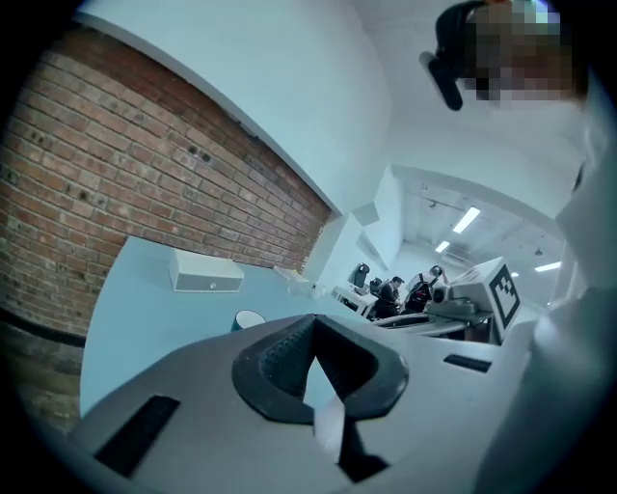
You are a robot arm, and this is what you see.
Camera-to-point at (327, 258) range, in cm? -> 124.9 cm.
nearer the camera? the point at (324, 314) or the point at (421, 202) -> The point at (324, 314).
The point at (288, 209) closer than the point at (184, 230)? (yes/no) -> No.
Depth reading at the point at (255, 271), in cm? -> 82.6 cm.
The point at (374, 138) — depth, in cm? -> 117.5 cm.
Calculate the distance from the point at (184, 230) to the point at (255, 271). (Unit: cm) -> 44.2 cm.
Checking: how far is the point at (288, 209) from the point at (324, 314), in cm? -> 69.0 cm.
